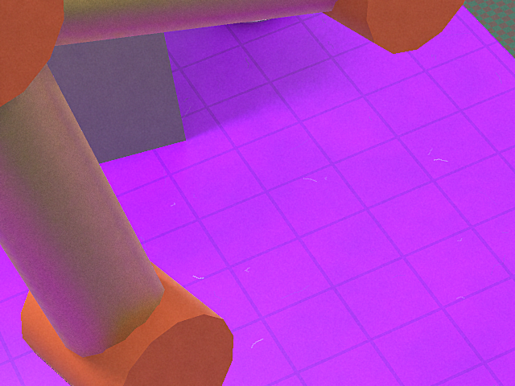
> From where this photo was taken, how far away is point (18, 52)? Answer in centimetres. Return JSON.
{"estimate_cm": 67.7}
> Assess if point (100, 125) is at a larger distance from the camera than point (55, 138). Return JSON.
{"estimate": true}
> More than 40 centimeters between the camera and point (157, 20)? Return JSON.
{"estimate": true}
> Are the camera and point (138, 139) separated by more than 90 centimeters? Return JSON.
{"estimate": true}
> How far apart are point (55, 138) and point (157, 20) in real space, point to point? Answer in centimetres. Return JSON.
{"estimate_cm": 7.2}
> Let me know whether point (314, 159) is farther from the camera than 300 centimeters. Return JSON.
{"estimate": false}
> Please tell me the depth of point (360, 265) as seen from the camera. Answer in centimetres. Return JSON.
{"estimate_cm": 112.2}
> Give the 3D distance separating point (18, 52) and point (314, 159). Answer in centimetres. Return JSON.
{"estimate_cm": 54.6}
